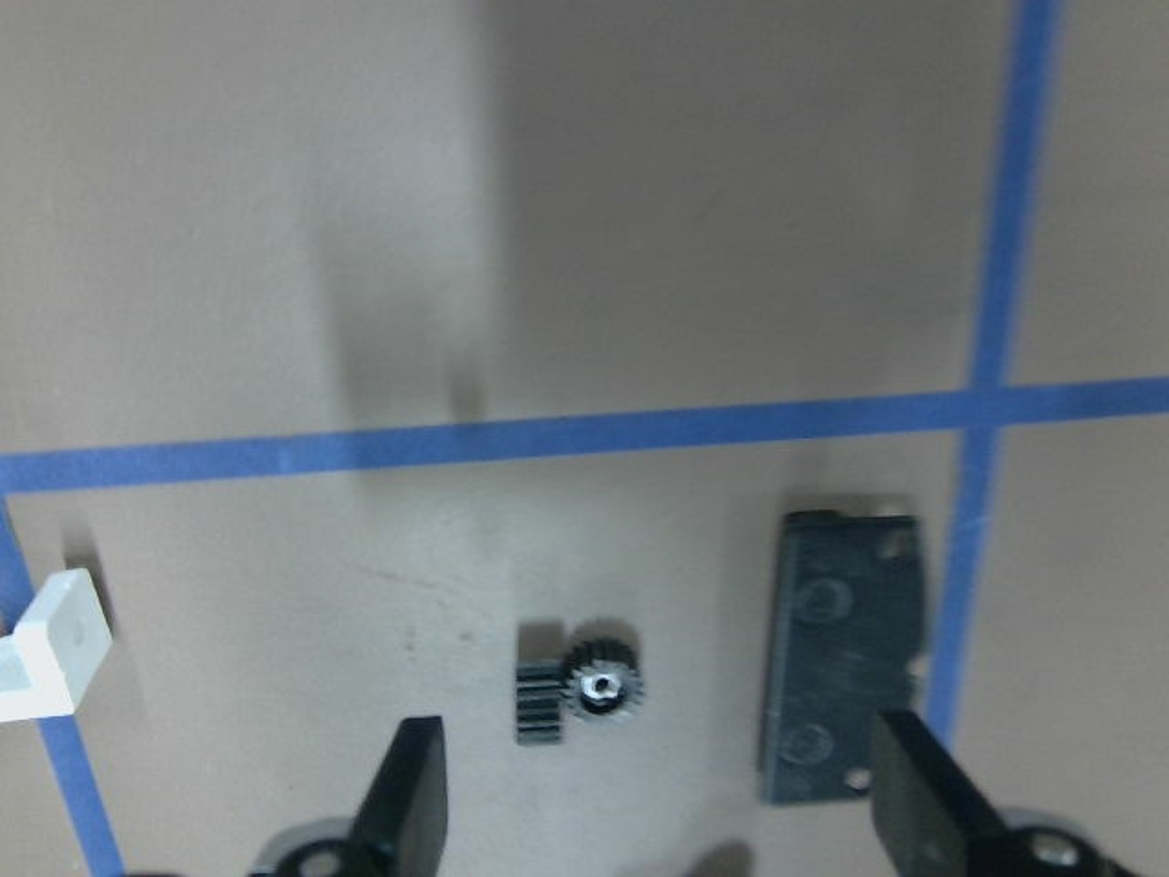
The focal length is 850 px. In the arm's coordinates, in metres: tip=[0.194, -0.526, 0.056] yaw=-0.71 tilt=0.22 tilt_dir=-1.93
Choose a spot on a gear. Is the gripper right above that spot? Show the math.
Gear: at (603, 680)
Going straight down, the gripper lands at: (619, 585)
Gap right in the picture ≈ -0.005 m
Gap up in the picture ≈ -0.027 m
Picture right, in the arm's axes = (cos(yaw), sin(yaw)) = (cos(-0.71), sin(-0.71)) = (0.758, -0.652)
Picture up, in the arm's axes = (-sin(yaw), cos(yaw)) = (0.652, 0.758)
Move = gap right × picture right + gap up × picture up = -0.005 × (0.758, -0.652) + (-0.027) × (0.652, 0.758) = (-0.021, -0.017) m
Goal = tip + move = (0.194, -0.526) + (-0.021, -0.017) = (0.173, -0.543) m
Distance to move = √((-0.021)² + (-0.017)²) = 0.027 m
Lined up (within 0.02 m)? 0.027 ≥ 0.02, so no
